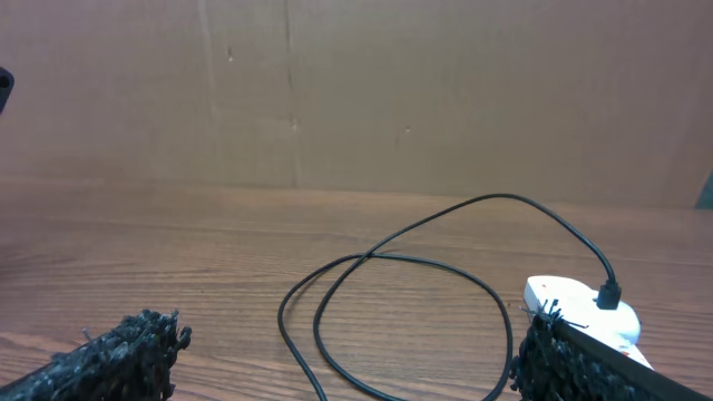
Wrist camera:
The distance from the fingertips to the socket near 579,307 is 0.273 m.
